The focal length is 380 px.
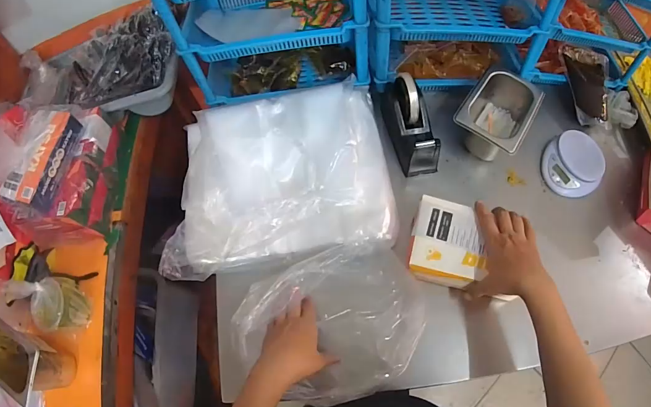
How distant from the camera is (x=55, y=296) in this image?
49.5 centimetres

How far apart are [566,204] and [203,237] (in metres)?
0.626

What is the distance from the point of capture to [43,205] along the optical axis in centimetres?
51.6

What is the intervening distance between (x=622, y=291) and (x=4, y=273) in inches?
48.58

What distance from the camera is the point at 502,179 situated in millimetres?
627

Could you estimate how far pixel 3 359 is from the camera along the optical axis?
456 millimetres

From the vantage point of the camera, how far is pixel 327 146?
0.580 metres

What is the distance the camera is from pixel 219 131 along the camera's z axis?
62.8 centimetres

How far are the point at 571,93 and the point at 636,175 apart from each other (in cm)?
22.3

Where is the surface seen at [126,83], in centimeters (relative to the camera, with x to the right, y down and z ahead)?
(-39.7, -26.1, 67.5)

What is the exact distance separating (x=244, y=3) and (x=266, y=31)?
0.443 feet

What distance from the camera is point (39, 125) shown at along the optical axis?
53.5cm

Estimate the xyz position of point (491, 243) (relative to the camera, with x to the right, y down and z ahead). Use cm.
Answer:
(22.7, 4.8, 48.2)

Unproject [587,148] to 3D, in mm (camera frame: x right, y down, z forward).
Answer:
(495, -126, 595)

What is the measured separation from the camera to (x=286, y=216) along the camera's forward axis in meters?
0.539

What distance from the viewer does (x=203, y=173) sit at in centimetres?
58.4
